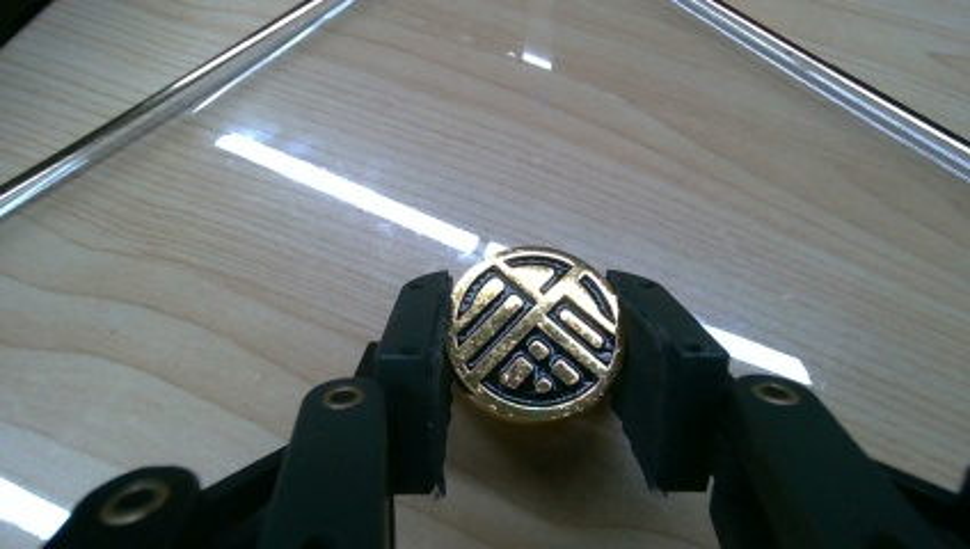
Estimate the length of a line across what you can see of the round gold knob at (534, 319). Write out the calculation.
Physical size ≈ 3.0 cm
Edges: (534, 248), (534, 419)
Size in pixels = 419 - 248 = 171 px
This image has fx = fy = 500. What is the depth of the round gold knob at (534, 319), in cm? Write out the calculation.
Distance from the camera = focal length * physical size / size in pixels = 500 * 3.0 / 171 = 8.8 cm
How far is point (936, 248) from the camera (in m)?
0.129
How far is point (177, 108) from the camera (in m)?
0.145
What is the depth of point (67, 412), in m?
0.111
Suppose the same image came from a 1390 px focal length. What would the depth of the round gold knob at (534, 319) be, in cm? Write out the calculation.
Distance from the camera = focal length * physical size / size in pixels = 1390 * 3.0 / 171 = 24.4 cm
